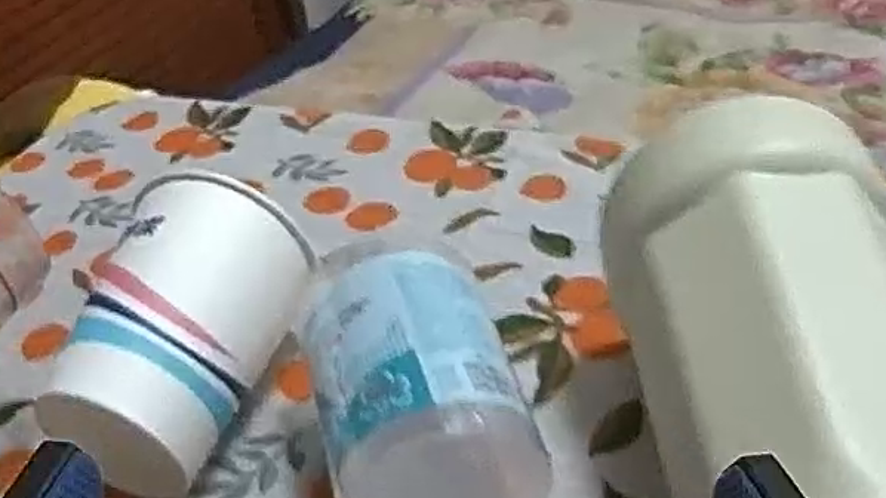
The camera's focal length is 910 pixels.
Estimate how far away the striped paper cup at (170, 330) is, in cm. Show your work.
Actual size ≈ 5.9 cm
Endpoints: (89, 280), (257, 384)
Size in pixels = √((257 − 89)² + (384 − 280)²) = 198 px
Depth = focal length × actual size / size in pixels = 910 × 5.9 / 198 = 27.1 cm
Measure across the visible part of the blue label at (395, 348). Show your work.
Actual size ≈ 4.9 cm
Endpoints: (311, 376), (489, 319)
Size in pixels = √((489 − 311)² + (376 − 319)²) = 187 px
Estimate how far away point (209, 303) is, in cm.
25.7
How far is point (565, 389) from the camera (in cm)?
28.1
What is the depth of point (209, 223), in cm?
27.1
